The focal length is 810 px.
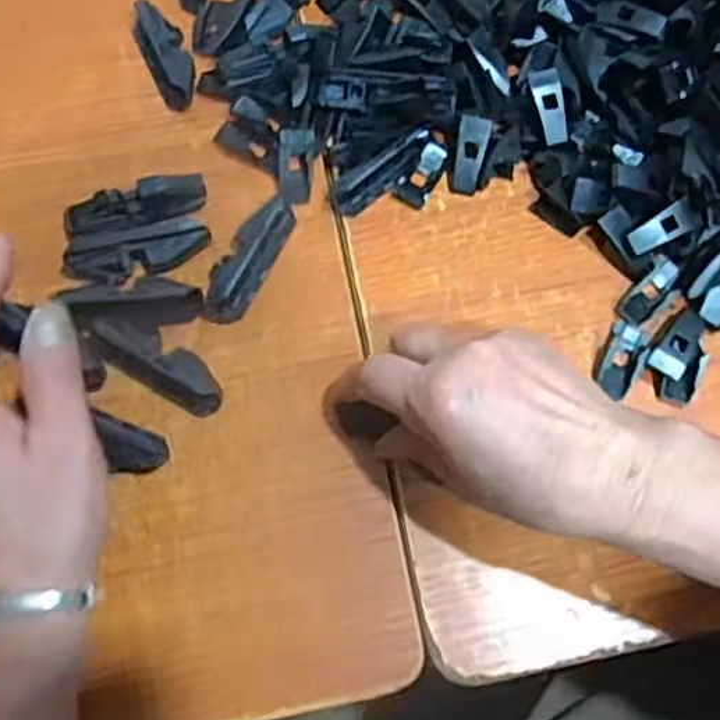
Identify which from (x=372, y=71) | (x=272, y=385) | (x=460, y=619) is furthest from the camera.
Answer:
(x=372, y=71)

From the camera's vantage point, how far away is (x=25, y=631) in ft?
0.963

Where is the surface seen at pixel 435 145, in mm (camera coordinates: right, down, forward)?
(42, -121, 452)

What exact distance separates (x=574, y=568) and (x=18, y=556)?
0.234 metres

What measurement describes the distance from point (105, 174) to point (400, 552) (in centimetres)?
26.4

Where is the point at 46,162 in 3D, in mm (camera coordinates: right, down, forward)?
(-176, -111, 457)

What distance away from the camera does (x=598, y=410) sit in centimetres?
31.6

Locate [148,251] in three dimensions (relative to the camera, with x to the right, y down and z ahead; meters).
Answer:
(-0.109, -0.056, 0.417)

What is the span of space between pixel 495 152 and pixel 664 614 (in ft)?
0.825

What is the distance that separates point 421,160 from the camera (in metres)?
0.447

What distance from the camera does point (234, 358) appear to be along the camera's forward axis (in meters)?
0.411

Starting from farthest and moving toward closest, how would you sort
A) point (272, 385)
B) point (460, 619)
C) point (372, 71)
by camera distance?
1. point (372, 71)
2. point (272, 385)
3. point (460, 619)

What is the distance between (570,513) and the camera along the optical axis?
30.6 cm

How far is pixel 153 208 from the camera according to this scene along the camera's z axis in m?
0.431

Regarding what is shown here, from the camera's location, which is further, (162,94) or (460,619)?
(162,94)

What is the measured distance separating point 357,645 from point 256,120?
0.285 m

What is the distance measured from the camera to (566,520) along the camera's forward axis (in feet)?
1.009

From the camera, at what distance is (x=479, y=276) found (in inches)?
16.84

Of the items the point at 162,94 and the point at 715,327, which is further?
the point at 162,94

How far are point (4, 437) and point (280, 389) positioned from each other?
13.9 centimetres

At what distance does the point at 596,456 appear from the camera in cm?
30.6

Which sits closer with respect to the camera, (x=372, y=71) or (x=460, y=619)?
(x=460, y=619)

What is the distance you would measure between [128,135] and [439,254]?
0.192 m
